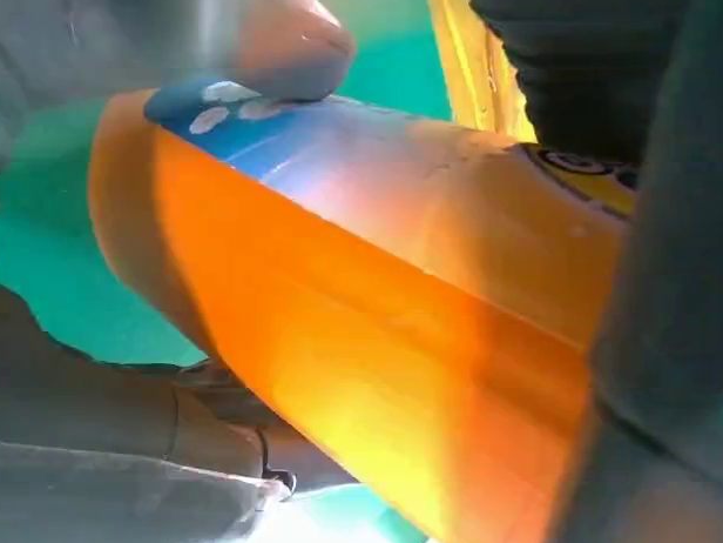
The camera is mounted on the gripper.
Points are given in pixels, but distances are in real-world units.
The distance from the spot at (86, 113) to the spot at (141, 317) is 9.9 cm.
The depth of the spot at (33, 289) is 19.6 cm.
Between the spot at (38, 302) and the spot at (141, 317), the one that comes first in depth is the spot at (38, 302).
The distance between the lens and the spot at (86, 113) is 17.7 cm.
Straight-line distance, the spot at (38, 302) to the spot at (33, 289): 0.6 cm.
